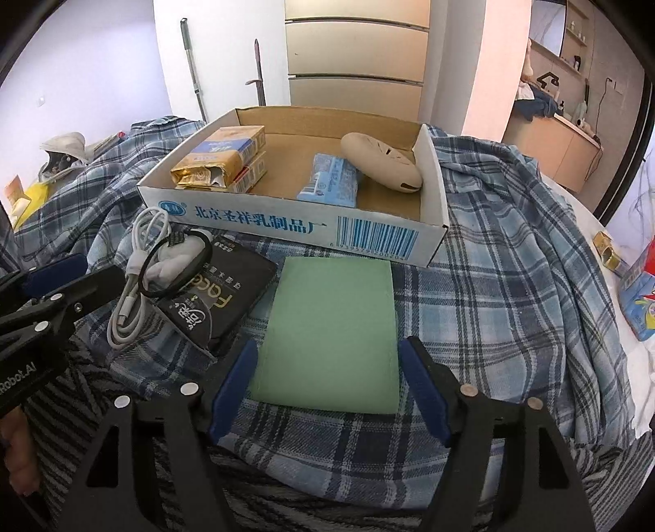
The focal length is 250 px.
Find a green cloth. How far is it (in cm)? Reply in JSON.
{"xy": [328, 353], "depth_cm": 12.0}
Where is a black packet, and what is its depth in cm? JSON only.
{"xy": [208, 309], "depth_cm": 11.9}
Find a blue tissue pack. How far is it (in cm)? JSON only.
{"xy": [333, 181], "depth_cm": 17.3}
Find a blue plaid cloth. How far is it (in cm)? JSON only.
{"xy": [510, 305], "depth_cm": 14.2}
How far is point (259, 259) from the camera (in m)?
0.14
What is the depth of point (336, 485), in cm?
7.6
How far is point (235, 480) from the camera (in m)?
0.07
